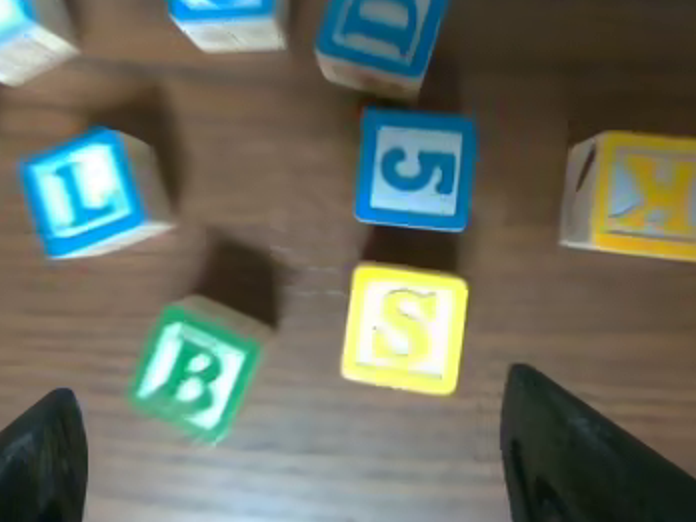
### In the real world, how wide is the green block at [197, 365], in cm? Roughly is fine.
3 cm.

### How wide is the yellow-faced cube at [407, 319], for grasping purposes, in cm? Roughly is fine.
3 cm.

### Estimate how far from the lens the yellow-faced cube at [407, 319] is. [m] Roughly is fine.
0.17 m.

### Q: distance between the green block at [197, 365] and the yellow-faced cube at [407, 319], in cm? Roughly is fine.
6 cm.

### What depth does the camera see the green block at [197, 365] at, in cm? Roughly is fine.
18 cm.

